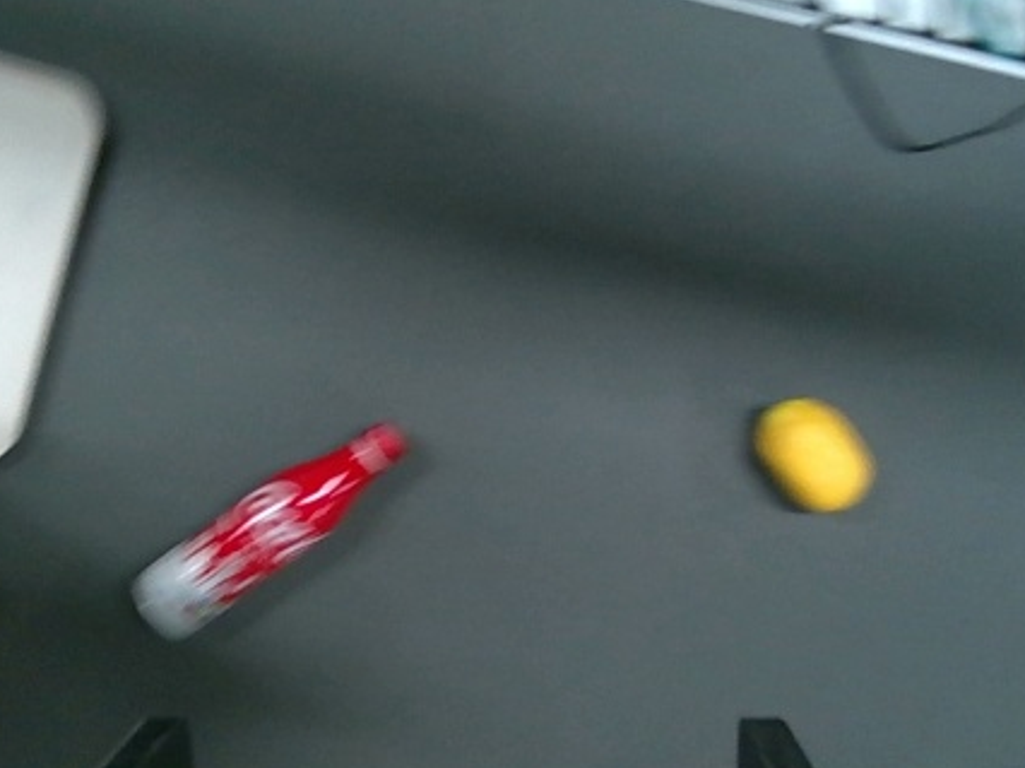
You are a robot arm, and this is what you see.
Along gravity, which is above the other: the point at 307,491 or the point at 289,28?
point at 307,491
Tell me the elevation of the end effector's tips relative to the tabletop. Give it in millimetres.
482
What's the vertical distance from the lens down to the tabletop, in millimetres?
637
